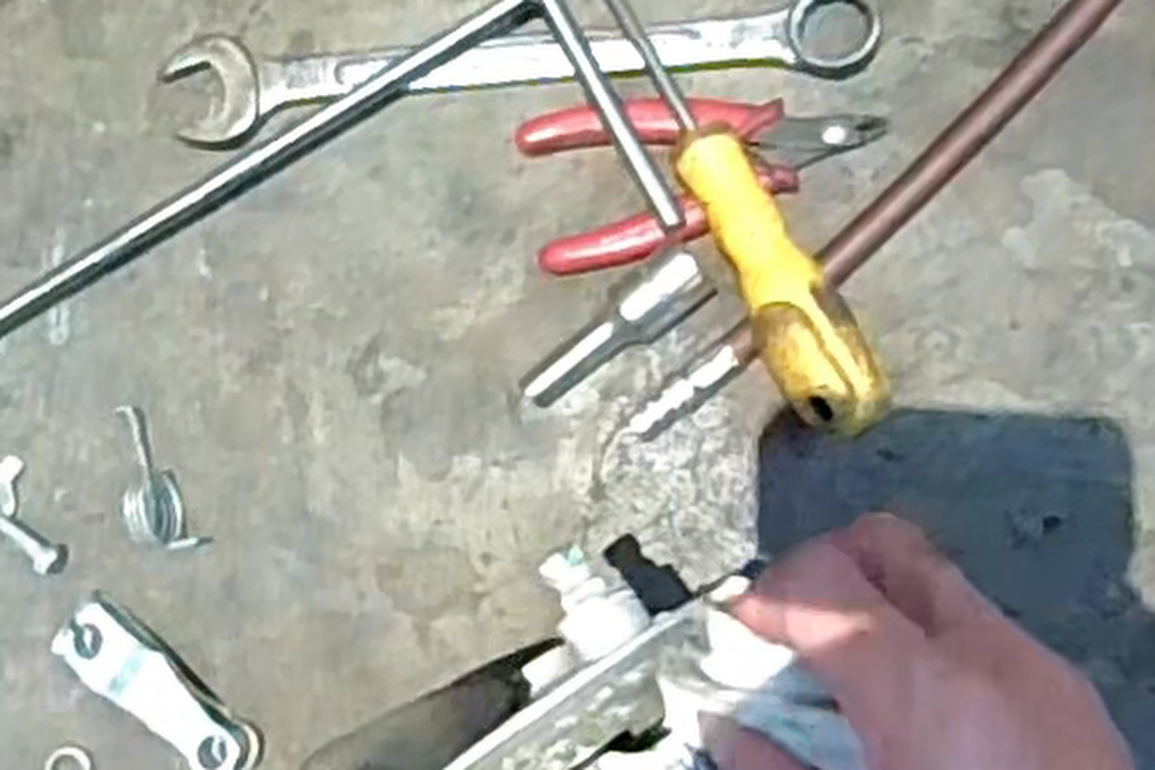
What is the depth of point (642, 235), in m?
0.452
